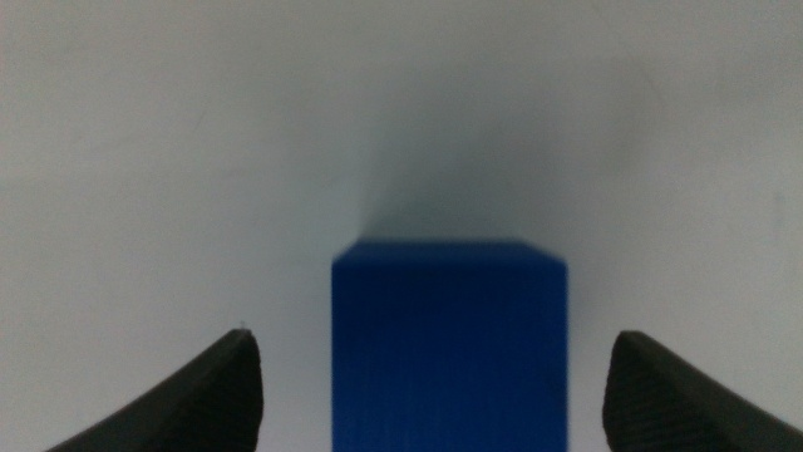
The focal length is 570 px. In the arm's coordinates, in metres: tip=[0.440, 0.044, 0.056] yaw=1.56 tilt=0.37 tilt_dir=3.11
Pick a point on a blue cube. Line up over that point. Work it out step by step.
Blue cube: at (448, 345)
Going straight down, the gripper lands at: (428, 382)
Gap right in the picture ≈ 0.004 m
Gap up in the picture ≈ 0.009 m
Picture right, in the arm's axes = (cos(yaw), sin(yaw)) = (cos(1.56), sin(1.56)) = (0.011, 1.000)
Picture up, in the arm's axes = (-sin(yaw), cos(yaw)) = (-1.000, 0.011)
Move = gap right × picture right + gap up × picture up = 0.004 × (0.011, 1.000) + 0.009 × (-1.000, 0.011) = (-0.009, 0.004) m
Goal = tip + move = (0.440, 0.044) + (-0.009, 0.004) = (0.431, 0.048) m
Length of the move = √((-0.009)² + 0.004²) = 0.010 m
Lined up to begin with (within 0.02 m)? 0.010 < 0.02, so yes
